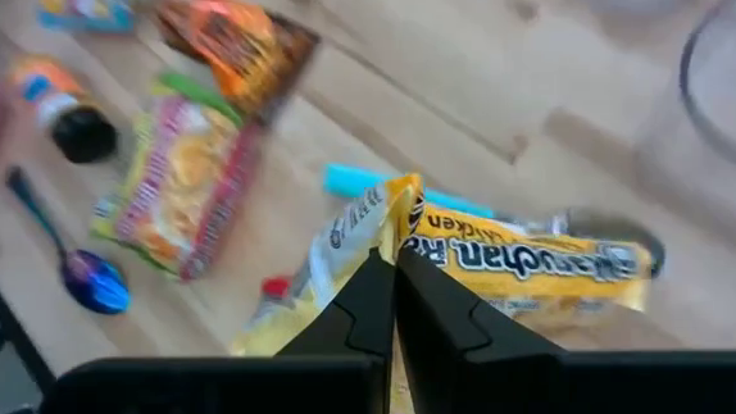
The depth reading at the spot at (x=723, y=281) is 8.3 inches.
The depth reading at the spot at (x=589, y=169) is 9.3 inches.
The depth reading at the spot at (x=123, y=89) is 14.3 inches.
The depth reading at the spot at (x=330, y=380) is 1.4 inches.
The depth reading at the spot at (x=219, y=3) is 12.1 inches.
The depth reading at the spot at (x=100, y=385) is 1.4 inches.
